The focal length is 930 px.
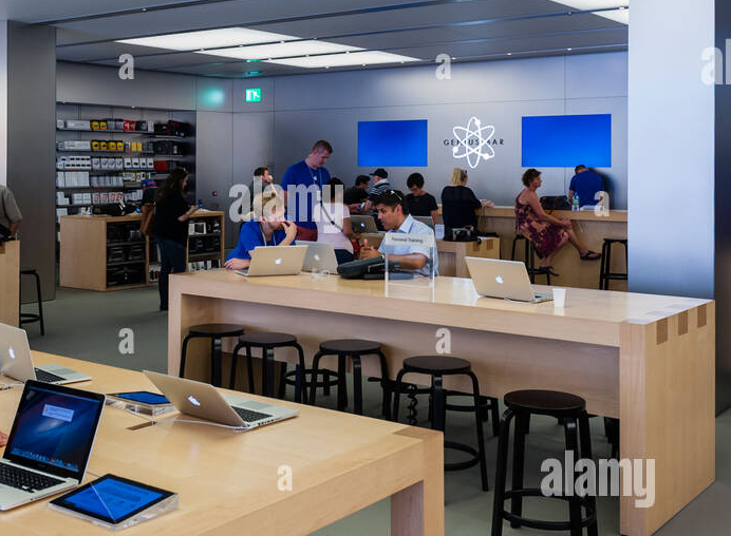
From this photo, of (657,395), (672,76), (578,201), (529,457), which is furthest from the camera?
(578,201)

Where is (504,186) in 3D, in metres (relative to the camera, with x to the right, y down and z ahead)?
(2.14, -1.28, 14.62)

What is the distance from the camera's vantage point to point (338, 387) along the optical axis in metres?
6.19

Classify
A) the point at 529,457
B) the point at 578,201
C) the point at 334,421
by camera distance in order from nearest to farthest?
the point at 334,421 < the point at 529,457 < the point at 578,201

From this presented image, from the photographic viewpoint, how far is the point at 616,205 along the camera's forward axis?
13693 millimetres

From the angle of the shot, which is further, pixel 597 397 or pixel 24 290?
pixel 24 290

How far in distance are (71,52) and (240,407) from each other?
38.0ft

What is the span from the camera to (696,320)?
4643 mm

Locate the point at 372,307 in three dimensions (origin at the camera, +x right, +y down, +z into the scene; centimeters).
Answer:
(3, 21, 504)

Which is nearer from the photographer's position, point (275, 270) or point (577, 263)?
point (275, 270)

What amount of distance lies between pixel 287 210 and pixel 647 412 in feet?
19.0

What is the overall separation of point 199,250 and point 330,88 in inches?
204

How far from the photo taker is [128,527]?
6.26 ft

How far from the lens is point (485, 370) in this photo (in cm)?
519

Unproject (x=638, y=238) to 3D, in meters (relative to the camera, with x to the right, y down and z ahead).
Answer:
(1.83, -0.20, 6.42)

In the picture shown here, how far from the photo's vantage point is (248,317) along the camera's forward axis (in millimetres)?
6237

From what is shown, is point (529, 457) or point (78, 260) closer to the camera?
point (529, 457)

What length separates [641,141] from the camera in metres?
6.35

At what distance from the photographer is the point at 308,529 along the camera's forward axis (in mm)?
2179

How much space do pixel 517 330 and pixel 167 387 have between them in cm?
212

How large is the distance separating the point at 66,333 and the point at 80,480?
6.90 metres

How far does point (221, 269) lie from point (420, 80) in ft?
31.6

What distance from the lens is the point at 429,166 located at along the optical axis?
1538 cm
